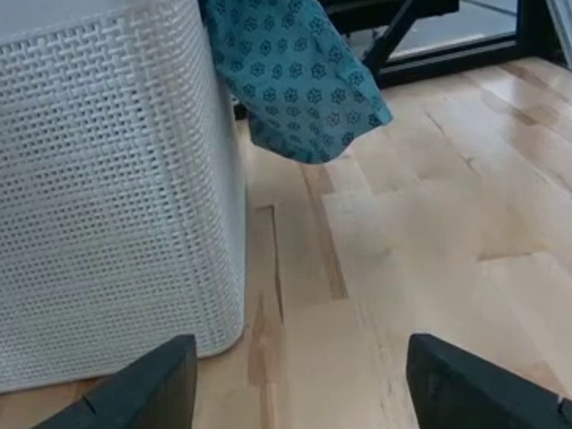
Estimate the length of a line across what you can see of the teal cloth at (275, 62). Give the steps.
Physical size ≈ 7.6 cm
Edges: (229, 86), (336, 32)
Apparent size = sqrt((336 - 229)^2 + (86 - 32)^2) = 120 px
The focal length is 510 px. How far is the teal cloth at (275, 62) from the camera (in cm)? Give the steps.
Distance = focal length * physical size / apparent size = 510 * 7.6 / 120 = 32.3 cm
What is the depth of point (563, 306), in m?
0.287
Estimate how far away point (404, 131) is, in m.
0.557
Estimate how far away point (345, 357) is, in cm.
29.1
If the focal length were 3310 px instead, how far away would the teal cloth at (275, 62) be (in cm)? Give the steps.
Distance = focal length * physical size / apparent size = 3310 * 7.6 / 120 = 209.6 cm
